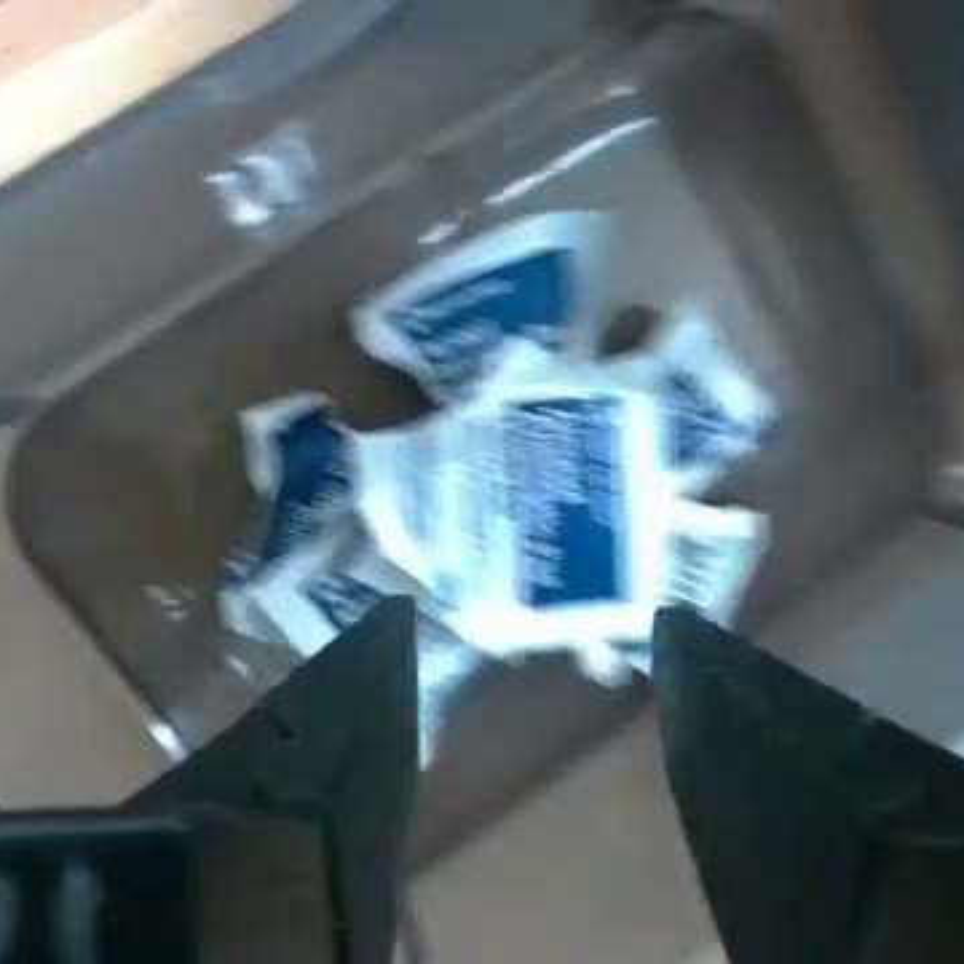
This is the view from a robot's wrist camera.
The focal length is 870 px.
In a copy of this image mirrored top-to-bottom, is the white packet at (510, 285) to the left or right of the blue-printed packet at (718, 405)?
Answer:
left
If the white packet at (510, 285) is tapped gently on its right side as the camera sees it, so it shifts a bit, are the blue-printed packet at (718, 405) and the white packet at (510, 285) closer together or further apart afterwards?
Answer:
further apart
